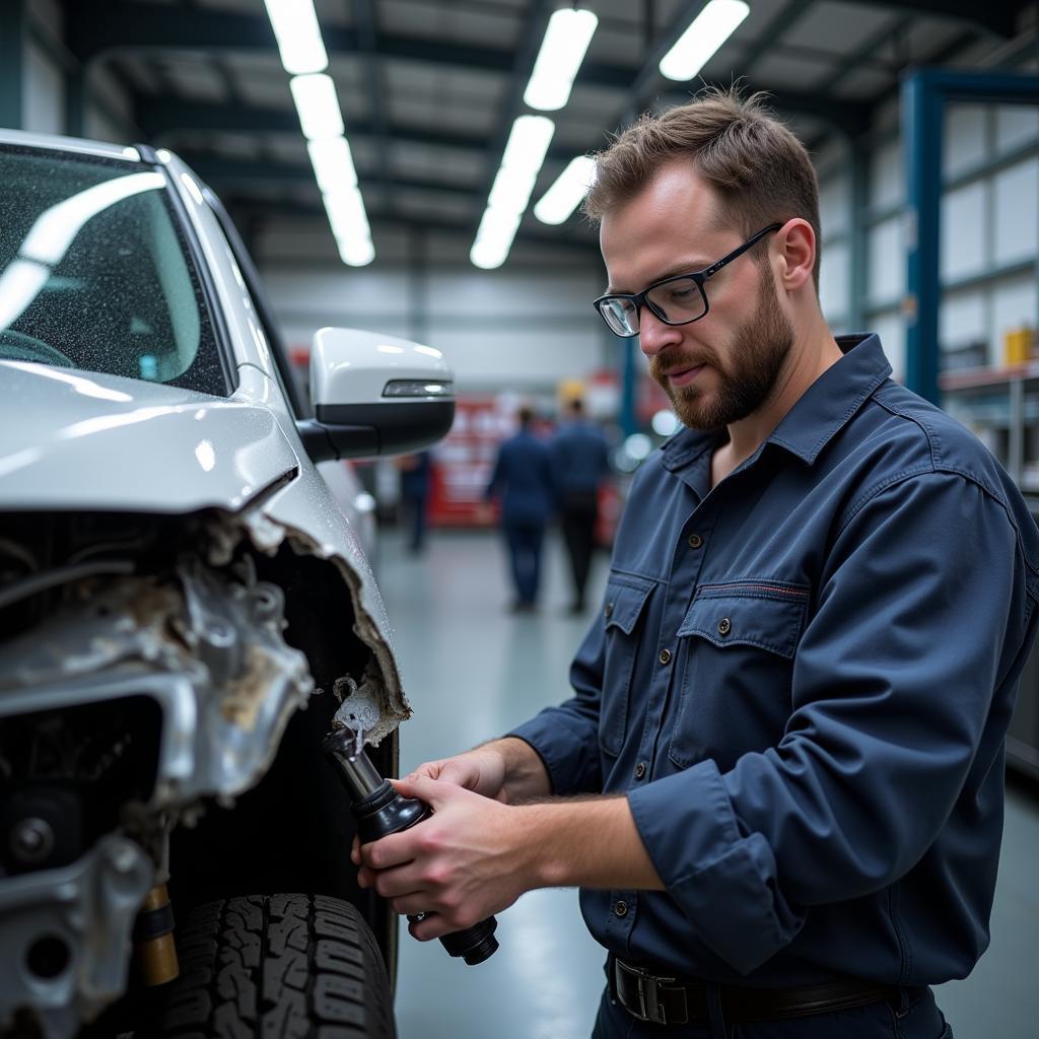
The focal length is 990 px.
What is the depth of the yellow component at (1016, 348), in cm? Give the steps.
Edges: (1018, 328), (1018, 368)
Actual size ≈ 19.9 cm
Apparent size = 368 - 328 = 40 px
Depth = focal length · actual size / apparent size = 990 · 19.9 / 40 = 492.5 cm
